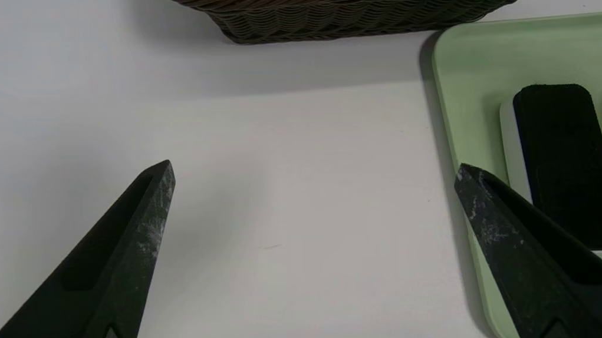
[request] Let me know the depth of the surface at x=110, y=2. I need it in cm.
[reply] 35.2 centimetres
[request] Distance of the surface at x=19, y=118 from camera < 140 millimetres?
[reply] no
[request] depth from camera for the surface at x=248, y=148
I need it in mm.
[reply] 310 millimetres
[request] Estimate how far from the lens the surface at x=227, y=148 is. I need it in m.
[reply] 0.310 metres
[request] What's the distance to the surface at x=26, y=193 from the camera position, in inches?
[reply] 11.6 inches
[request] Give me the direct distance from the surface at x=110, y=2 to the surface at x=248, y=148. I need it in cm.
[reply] 19.8 centimetres
